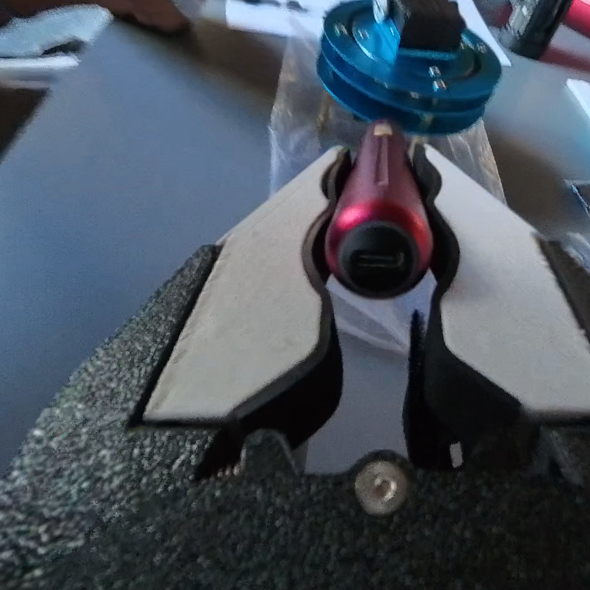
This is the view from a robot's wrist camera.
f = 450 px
The camera depth at the surface at 85,140 is 11.1 inches.
Of the surface at 37,403 and the surface at 437,336, the shallower in depth is the surface at 437,336.
Weighing the surface at 559,429 against the surface at 10,107 for camera distance, the nearer is the surface at 559,429.
The estimated distance from the surface at 437,336 to the surface at 10,107 is 21.4 inches.
The surface at 384,254 lies at roughly 3.5 inches from the camera.
The camera is separated from the surface at 251,345 by 3.1 inches.
